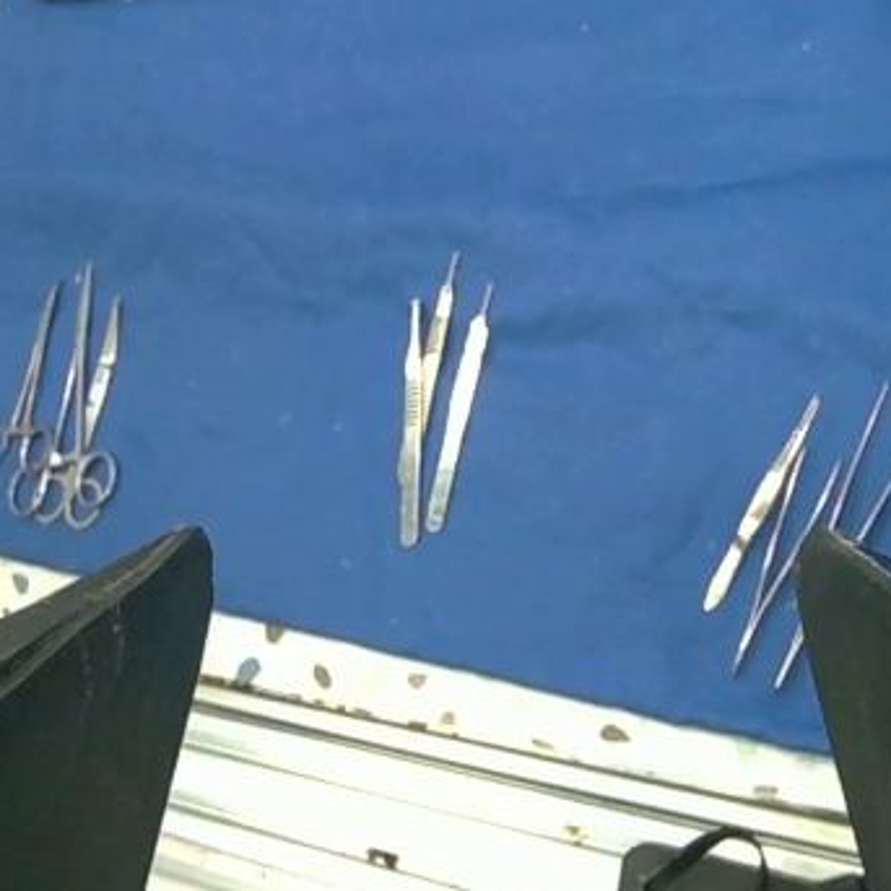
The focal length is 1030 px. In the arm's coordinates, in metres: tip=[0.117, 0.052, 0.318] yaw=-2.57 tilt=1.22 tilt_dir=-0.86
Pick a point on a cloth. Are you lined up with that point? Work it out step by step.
Cloth: at (788, 92)
Spot straight below the gripper: (772, 686)
Gap right in the picture ≈ 0.030 m
Gap up in the picture ≈ 0.276 m
Picture right, in the arm's axes = (cos(yaw), sin(yaw)) = (cos(-2.57), sin(-2.57)) = (-0.841, -0.541)
Picture up, in the arm's axes = (-sin(yaw), cos(yaw)) = (0.541, -0.841)
Move = gap right · picture right + gap up · picture up = 0.030 · (-0.841, -0.541) + 0.276 · (0.541, -0.841) = (0.124, -0.248) m
Goal = tip + move = (0.117, 0.052) + (0.124, -0.248) = (0.241, -0.196) m
Distance to move = √(0.124² + (-0.248)²) = 0.277 m
Lined up (within 0.02 m)? 0.277 ≥ 0.02, so no
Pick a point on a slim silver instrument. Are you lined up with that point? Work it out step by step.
Slim silver instrument: at (476, 344)
Spot straight below the gripper: (772, 686)
Gap right in the picture ≈ -0.131 m
Gap up in the picture ≈ 0.168 m
Picture right, in the arm's axes = (cos(yaw), sin(yaw)) = (cos(-2.57), sin(-2.57)) = (-0.841, -0.541)
Picture up, in the arm's axes = (-sin(yaw), cos(yaw)) = (0.541, -0.841)
Move = gap right · picture right + gap up · picture up = -0.131 · (-0.841, -0.541) + 0.168 · (0.541, -0.841) = (0.201, -0.070) m
Goal = tip + move = (0.117, 0.052) + (0.201, -0.070) = (0.318, -0.018) m
Distance to move = √(0.201² + (-0.070)²) = 0.213 m
Lined up (within 0.02 m)? 0.213 ≥ 0.02, so no
